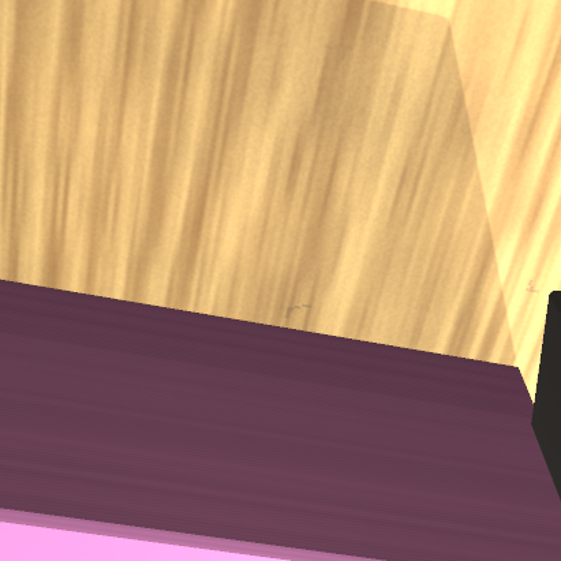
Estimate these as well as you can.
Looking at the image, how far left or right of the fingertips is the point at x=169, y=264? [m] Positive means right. -0.02
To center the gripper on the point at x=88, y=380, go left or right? left
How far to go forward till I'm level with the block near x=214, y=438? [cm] 2
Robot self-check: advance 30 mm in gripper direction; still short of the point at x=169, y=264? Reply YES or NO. YES
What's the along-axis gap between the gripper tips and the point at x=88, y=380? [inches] 1
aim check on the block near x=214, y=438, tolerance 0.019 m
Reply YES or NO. NO
